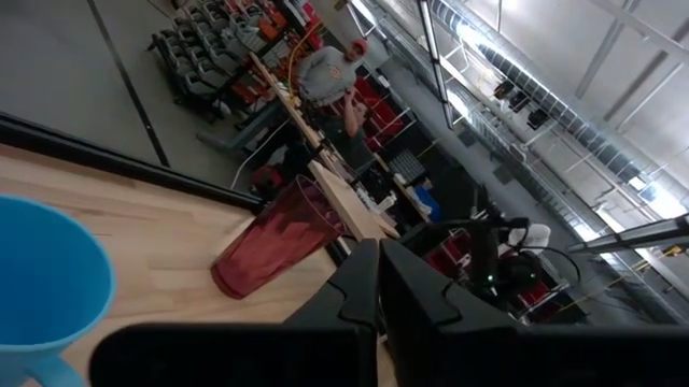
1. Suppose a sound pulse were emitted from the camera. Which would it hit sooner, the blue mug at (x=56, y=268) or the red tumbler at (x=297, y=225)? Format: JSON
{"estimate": "the blue mug"}
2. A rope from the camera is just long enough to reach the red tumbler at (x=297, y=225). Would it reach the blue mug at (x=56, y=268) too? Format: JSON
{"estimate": "yes"}
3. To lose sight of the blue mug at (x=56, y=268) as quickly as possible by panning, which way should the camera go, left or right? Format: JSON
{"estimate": "right"}
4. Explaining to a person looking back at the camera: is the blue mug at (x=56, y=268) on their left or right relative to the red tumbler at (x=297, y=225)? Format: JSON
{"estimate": "right"}
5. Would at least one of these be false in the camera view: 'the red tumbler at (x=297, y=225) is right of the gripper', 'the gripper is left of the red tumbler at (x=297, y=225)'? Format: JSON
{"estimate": "yes"}
